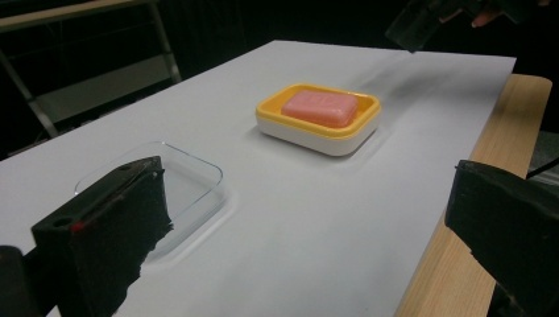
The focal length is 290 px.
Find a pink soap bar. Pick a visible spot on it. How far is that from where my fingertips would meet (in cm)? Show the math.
Where the fingertips would meet: at (304, 177), depth ≈ 11.4 cm
Pink soap bar: at (327, 108), depth ≈ 30.5 cm
Forward = object depth − fingertip depth = 30.5 − 11.4 = 19.1 cm
Right of the fingertips ≈ 4.1 cm
Down from the fingertips ≈ -6.0 cm
Distance = √(forward² + right² + down²) = √(19.1² + 4.1² + (-6.0)²) = 20.4 cm
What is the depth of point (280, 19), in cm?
130.8
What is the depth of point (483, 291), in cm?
17.6
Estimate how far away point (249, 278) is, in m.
0.204
